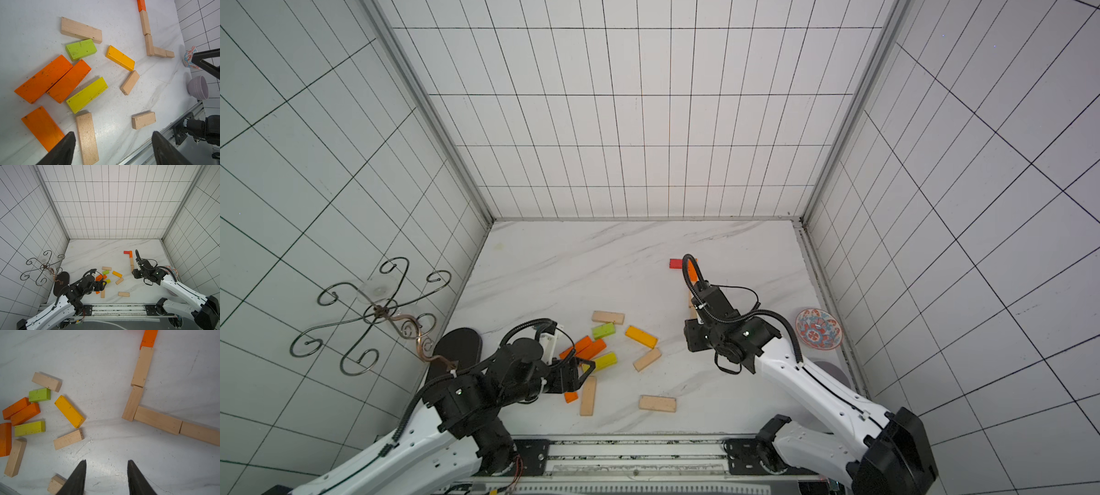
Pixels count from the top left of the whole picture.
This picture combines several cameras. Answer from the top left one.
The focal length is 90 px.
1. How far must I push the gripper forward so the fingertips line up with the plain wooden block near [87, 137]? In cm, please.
5.3 centimetres more.
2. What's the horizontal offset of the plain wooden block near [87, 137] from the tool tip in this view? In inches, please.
Estimate: 1.8 inches left.
